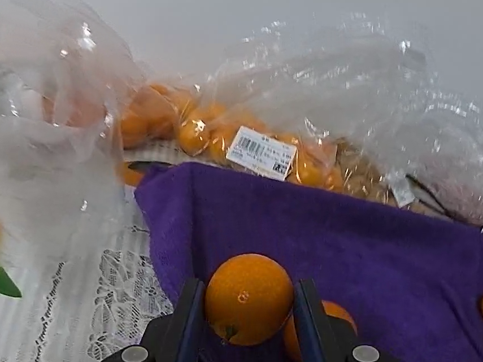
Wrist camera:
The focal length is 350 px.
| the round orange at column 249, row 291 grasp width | 1 in |
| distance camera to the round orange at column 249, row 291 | 4 in |
